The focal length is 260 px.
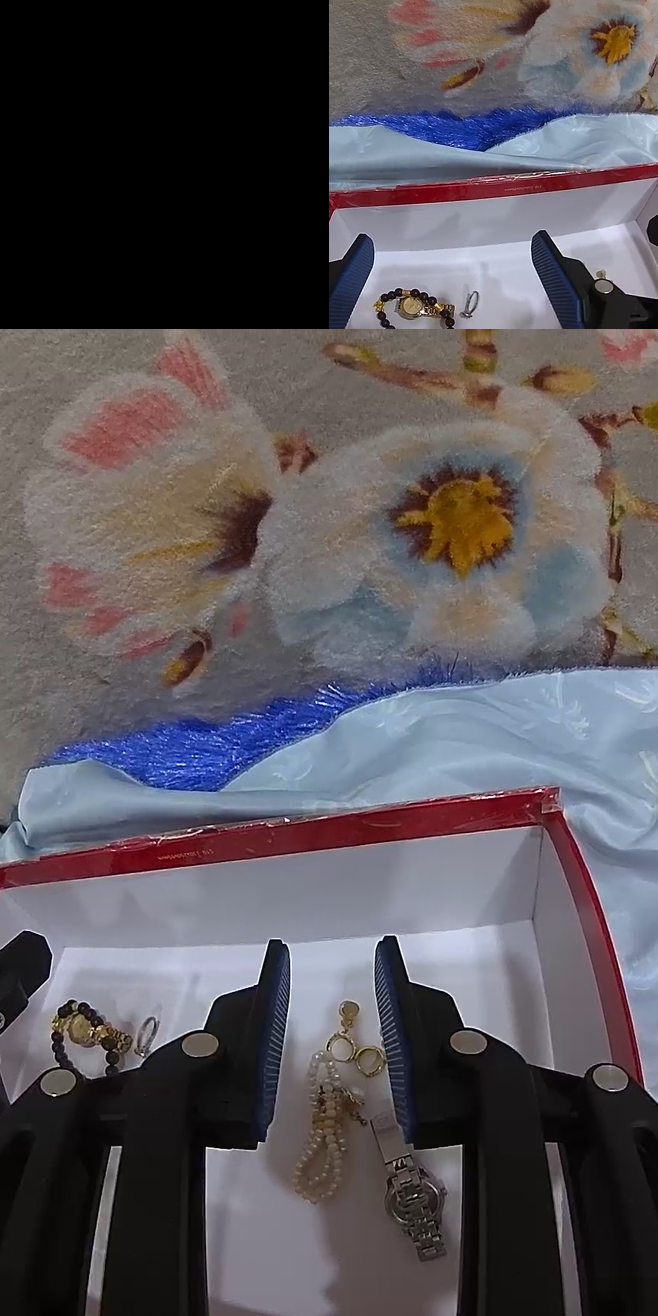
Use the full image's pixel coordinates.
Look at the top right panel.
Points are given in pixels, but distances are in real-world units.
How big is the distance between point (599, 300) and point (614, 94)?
0.345 meters

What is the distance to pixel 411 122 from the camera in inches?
11.91

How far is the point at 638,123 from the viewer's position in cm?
35.1

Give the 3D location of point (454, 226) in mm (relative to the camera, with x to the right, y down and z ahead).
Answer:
(-33, 54, 222)

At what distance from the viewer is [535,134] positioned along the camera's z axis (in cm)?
30.2

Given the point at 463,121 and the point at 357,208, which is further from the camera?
the point at 463,121

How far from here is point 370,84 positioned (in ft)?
0.879

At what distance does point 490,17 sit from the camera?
0.235 m

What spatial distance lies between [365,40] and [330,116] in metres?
0.117

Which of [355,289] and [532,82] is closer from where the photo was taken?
[355,289]

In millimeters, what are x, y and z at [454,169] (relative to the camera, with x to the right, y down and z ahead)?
(-38, 5, 249)

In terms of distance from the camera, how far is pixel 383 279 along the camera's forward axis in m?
0.213

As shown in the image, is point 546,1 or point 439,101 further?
point 439,101

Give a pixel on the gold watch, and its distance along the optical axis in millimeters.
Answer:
[415,307], 187 millimeters

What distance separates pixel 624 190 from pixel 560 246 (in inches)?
3.34

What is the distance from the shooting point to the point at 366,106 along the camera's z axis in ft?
0.959

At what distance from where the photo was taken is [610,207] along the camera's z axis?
246 millimetres

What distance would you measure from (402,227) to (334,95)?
184 millimetres
